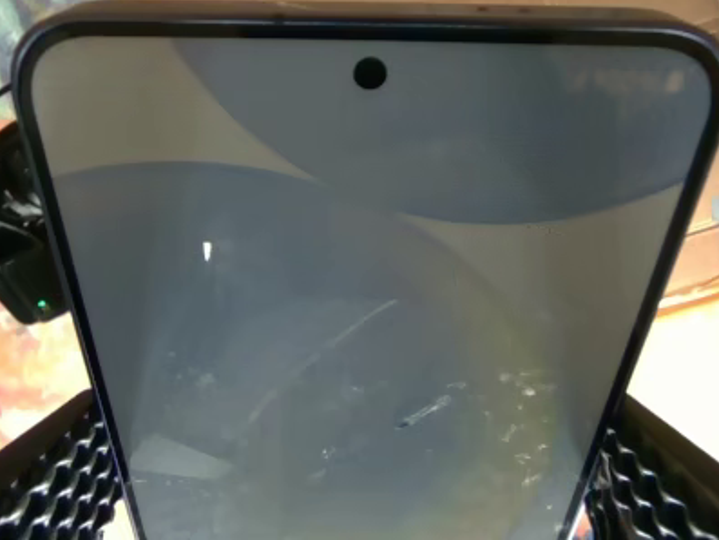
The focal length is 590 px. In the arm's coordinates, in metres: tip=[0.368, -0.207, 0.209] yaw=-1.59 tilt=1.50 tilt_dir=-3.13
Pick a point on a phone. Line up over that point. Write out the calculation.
Phone: at (368, 189)
Spot straight below the gripper: (330, 423)
Gap right in the picture ≈ 0.023 m
Gap up in the picture ≈ 0.010 m
Picture right, in the arm's axes = (cos(yaw), sin(yaw)) = (cos(-1.59), sin(-1.59)) = (-0.019, -1.000)
Picture up, in the arm's axes = (-sin(yaw), cos(yaw)) = (1.000, -0.019)
Move = gap right · picture right + gap up · picture up = 0.023 · (-0.019, -1.000) + 0.010 · (1.000, -0.019) = (0.010, -0.023) m
Goal = tip + move = (0.368, -0.207) + (0.010, -0.023) = (0.378, -0.230) m
Length of the move = √(0.010² + (-0.023)²) = 0.025 m
Already lined up (within 0.02 m)? 0.025 ≥ 0.02, so no
